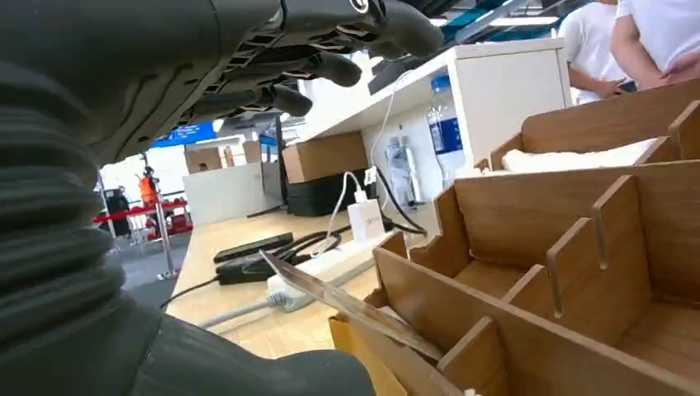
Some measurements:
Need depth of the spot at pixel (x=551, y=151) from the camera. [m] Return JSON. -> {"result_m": 0.225}
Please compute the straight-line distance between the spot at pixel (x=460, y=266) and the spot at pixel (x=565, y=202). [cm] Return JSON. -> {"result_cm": 8.1}
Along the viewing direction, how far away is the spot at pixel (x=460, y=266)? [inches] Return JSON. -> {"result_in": 8.9}
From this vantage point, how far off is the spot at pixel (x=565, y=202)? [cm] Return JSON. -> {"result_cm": 16.3}
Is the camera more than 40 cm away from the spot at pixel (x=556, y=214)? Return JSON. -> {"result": false}
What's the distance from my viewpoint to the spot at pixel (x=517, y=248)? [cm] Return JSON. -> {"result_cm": 19.6}
